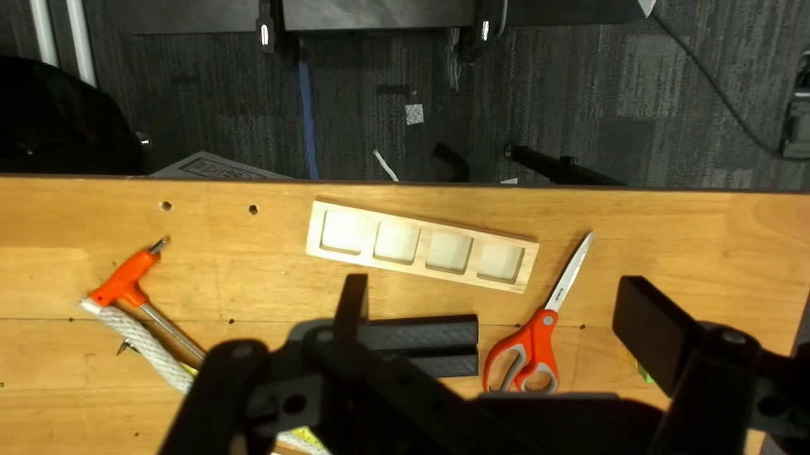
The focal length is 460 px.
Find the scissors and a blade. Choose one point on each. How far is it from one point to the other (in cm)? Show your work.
Scissors: at (529, 342), depth ≈ 47.4 cm
Blade: at (572, 269), depth ≈ 45.3 cm
Offset in the image plane ≈ 8.4 cm
Depth offset = 47.4 − 45.3 = 2.1 cm
Distance = √(offset in the image plane² + depth offset²) = √(8.4² + 2.1²) = 8.7 cm
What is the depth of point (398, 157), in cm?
134.5
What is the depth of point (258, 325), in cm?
47.3
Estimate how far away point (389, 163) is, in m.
1.35
